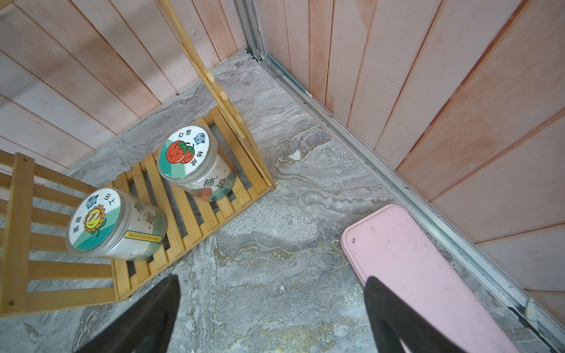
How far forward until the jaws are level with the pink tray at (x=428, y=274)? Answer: about 9.0 centimeters
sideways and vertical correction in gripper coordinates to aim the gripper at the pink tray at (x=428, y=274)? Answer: right: 17.6 centimeters, then down: 10.6 centimeters
